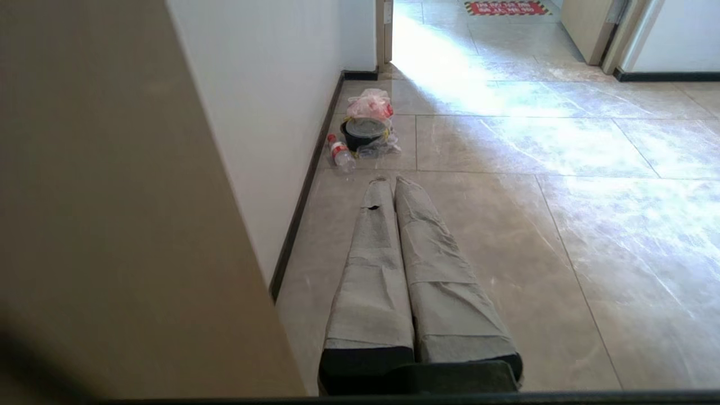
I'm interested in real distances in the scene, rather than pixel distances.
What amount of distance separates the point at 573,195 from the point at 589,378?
24.12 inches

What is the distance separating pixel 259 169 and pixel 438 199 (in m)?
0.60

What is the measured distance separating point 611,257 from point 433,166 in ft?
1.97

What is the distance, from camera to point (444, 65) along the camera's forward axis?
6.569 feet

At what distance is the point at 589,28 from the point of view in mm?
1957

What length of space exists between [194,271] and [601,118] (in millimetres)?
1754

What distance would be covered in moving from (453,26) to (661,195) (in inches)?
72.86

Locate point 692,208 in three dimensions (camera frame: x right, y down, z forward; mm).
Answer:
(1012, 2, 1108)

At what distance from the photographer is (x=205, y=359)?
0.27 meters

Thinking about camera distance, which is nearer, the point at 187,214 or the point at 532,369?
the point at 187,214

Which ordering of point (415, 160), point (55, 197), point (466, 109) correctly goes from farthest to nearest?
point (466, 109)
point (415, 160)
point (55, 197)

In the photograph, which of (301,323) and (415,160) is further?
(415,160)

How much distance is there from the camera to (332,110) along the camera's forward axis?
64.47 inches

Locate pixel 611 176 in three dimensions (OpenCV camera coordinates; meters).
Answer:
(0.853, -0.104, 1.232)

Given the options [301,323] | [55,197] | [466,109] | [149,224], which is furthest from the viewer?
[466,109]

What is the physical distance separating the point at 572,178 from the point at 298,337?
1027 millimetres

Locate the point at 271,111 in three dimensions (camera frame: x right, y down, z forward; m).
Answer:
(-0.207, -0.227, 0.866)

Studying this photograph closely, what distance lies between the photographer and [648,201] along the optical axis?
1140 mm

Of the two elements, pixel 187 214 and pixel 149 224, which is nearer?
pixel 149 224

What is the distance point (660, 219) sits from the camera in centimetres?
108.0

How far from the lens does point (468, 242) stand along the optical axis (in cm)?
103.6

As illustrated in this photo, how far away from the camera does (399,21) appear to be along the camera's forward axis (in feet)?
8.69

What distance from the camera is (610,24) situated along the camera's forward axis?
1.78 meters
